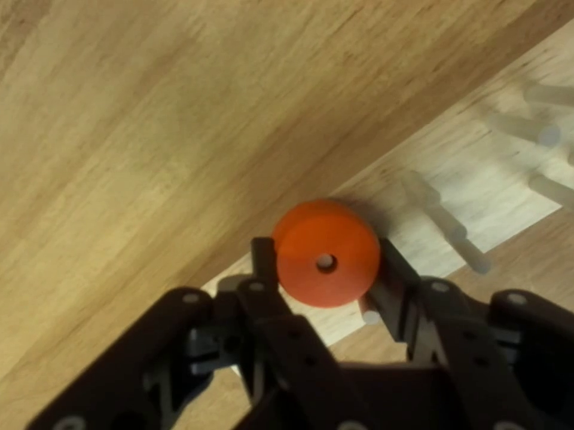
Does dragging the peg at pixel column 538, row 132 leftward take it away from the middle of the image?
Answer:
no
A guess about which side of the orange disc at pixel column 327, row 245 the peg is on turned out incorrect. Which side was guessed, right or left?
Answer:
left
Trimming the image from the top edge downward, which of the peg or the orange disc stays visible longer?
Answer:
the orange disc
